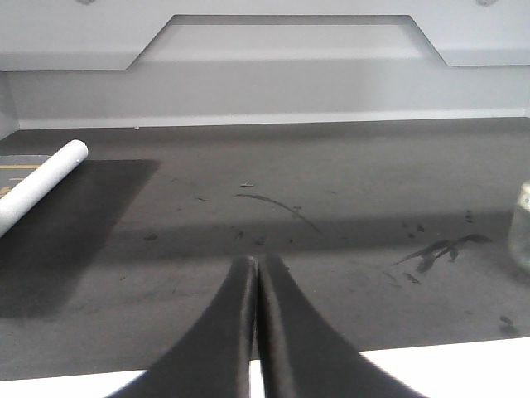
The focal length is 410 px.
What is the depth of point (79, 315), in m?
0.36
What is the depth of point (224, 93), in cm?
95.4
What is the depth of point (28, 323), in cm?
35.0
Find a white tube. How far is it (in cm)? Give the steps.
Position in the image: (39, 182)
Edge pixels: (29, 176), (45, 193)
Span in pixels = √((45 - 29)² + (193 - 176)²) = 23 px
True span ≈ 3.1 cm
Depth = focal length × true span / span in pixels = 410 × 3.1 / 23 = 55.3 cm
